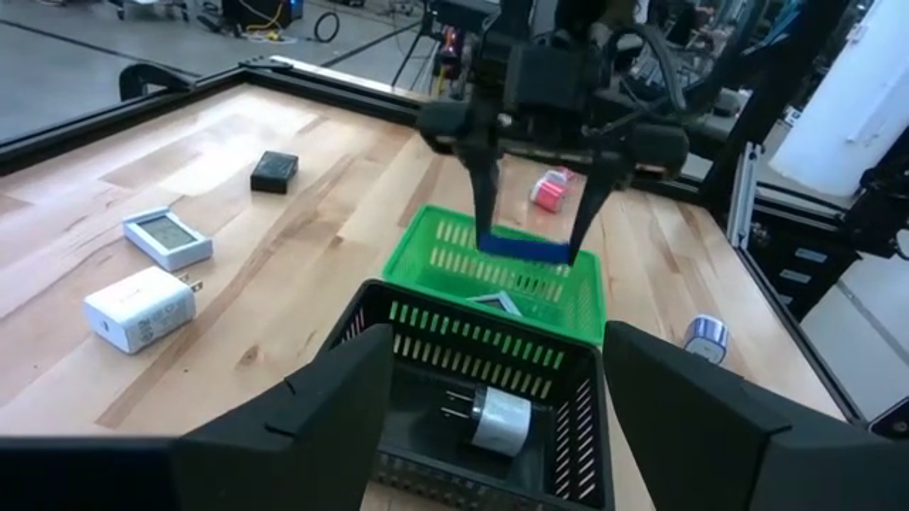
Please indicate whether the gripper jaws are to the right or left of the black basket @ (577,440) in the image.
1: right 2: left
2
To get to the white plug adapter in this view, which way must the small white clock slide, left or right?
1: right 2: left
1
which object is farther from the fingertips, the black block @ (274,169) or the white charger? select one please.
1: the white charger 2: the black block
2
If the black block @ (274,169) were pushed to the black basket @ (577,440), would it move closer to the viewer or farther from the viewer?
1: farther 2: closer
2
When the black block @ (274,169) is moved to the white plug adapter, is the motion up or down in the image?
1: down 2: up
1
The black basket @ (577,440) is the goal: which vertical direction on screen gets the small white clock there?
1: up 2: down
2
